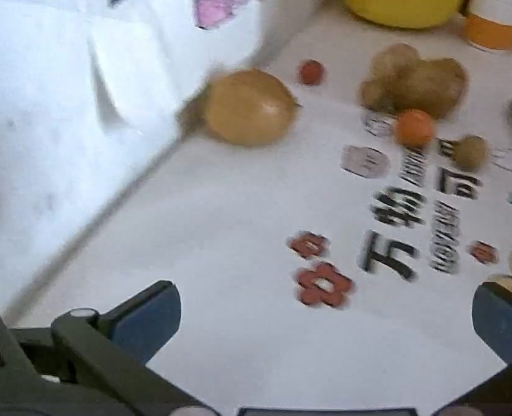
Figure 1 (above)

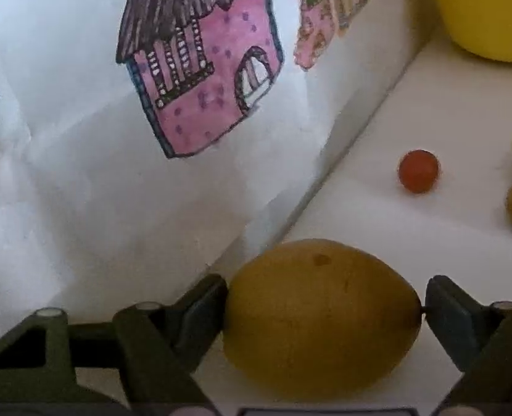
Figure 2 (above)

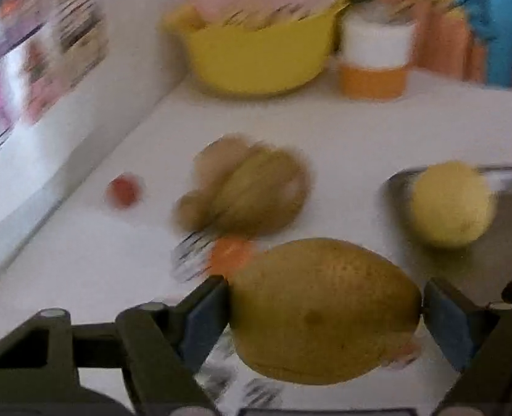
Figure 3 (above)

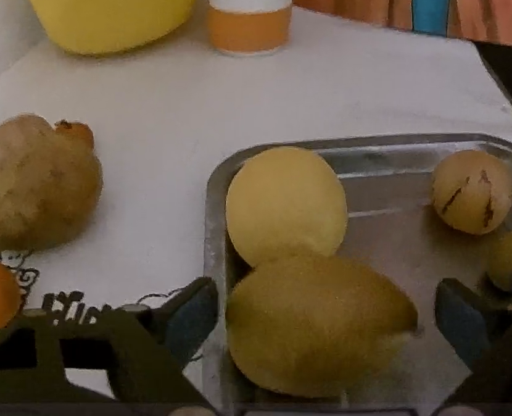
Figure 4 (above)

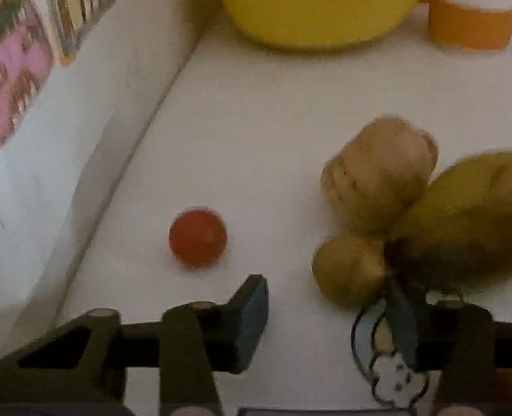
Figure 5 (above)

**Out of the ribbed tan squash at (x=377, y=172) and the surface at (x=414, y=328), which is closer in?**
The surface at (x=414, y=328)

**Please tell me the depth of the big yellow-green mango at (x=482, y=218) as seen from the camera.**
141 millimetres

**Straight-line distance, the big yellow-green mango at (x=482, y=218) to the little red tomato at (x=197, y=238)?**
108 millimetres

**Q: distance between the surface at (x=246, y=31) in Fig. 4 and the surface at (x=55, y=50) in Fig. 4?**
205 millimetres

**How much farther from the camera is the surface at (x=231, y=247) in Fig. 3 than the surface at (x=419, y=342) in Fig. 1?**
58 millimetres

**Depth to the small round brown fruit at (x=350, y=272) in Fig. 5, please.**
158 millimetres

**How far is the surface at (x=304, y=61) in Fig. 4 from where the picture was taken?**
395 millimetres

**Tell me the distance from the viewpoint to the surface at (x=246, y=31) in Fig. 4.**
382 millimetres

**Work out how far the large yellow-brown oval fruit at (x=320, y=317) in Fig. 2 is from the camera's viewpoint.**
129 millimetres

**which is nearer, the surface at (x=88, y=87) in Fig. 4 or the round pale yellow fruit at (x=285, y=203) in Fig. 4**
The round pale yellow fruit at (x=285, y=203) in Fig. 4

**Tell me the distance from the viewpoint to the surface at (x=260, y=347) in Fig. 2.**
134 millimetres

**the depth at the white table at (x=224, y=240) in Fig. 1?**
261 millimetres

